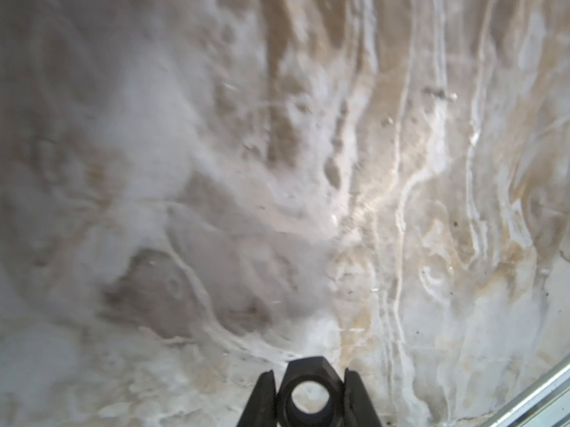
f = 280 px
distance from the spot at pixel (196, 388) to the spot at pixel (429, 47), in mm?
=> Approx. 144 mm.
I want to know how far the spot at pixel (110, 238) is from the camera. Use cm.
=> Approx. 9.4 cm.
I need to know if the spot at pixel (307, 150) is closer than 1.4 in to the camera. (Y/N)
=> N.
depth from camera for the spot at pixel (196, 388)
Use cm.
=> Approx. 11.7 cm.
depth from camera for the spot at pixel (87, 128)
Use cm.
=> Approx. 8.4 cm.
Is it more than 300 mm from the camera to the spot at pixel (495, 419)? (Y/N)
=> N.
